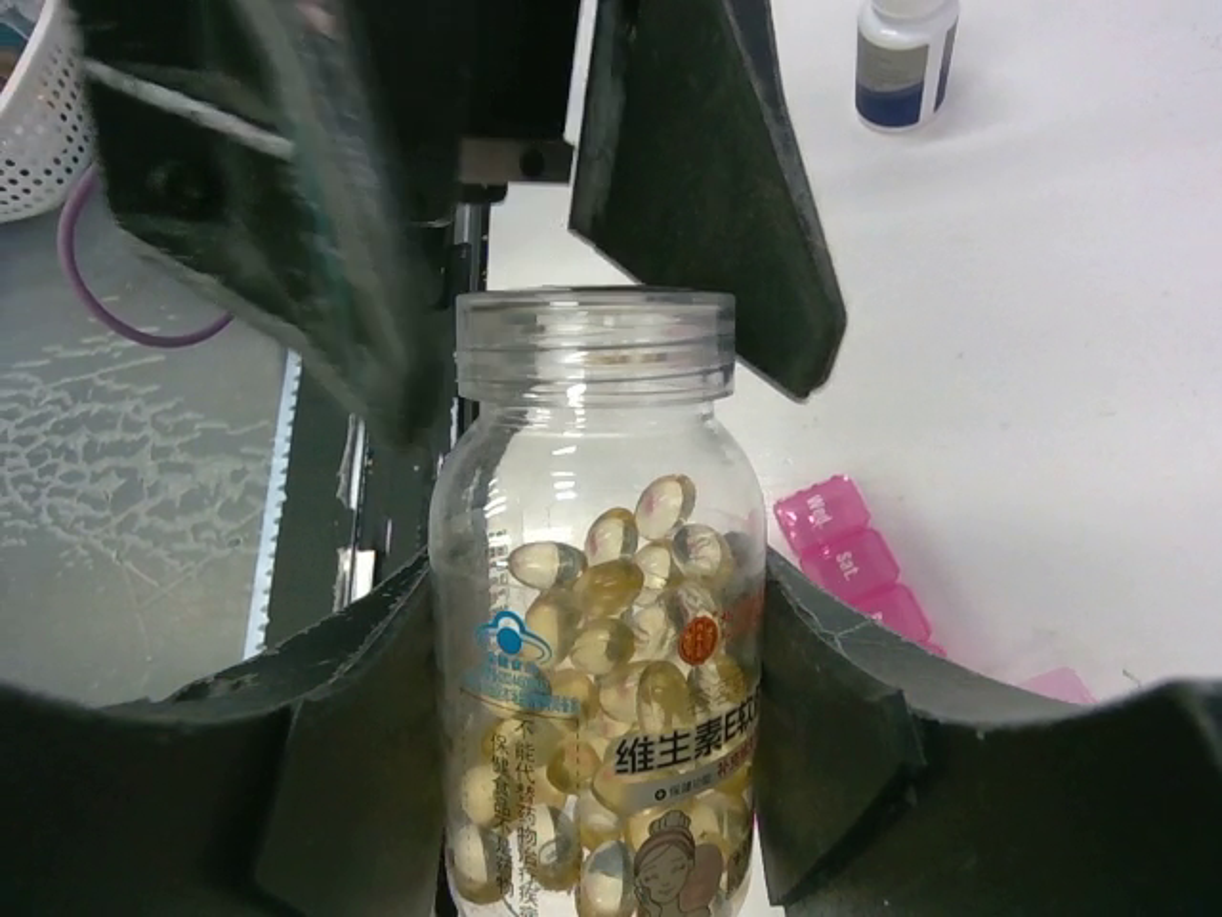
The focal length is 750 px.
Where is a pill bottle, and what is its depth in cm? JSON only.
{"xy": [596, 524], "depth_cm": 8.8}
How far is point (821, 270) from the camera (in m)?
0.106
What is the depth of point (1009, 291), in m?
0.387
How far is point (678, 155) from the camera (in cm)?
12.6
